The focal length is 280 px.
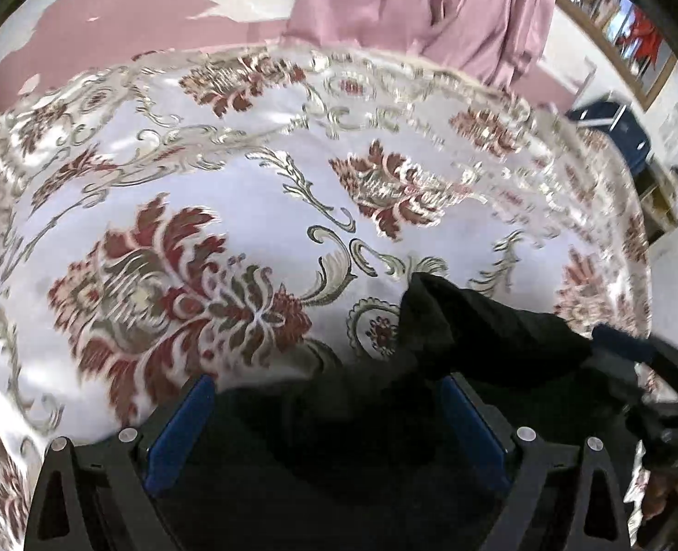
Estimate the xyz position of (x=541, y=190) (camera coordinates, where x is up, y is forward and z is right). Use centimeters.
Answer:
(14.8, 37.2, 33.9)

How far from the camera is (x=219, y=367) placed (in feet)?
0.511

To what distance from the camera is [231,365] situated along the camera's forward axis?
6.27 inches

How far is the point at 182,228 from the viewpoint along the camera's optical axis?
179 millimetres

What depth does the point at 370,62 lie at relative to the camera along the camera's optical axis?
445 mm

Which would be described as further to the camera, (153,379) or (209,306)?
(209,306)

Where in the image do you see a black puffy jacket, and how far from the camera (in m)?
(470, 334), 0.144 m

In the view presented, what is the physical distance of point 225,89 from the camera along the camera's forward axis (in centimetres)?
33.0

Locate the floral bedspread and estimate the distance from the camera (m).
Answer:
(239,182), 0.216 m

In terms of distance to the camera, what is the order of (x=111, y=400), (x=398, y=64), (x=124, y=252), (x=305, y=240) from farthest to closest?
1. (x=398, y=64)
2. (x=305, y=240)
3. (x=124, y=252)
4. (x=111, y=400)

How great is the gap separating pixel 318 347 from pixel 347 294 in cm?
4.8

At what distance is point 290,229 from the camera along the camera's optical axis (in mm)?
215

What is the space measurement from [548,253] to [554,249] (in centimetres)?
1.7

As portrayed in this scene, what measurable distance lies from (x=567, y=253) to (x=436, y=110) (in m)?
0.342

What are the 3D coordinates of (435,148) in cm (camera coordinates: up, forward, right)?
(19.8, 39.1, 14.9)

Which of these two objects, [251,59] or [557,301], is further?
[251,59]

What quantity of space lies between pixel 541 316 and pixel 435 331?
0.085 metres

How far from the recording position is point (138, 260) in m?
0.160

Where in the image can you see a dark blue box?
(617, 123)

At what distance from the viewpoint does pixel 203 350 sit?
6.12 inches
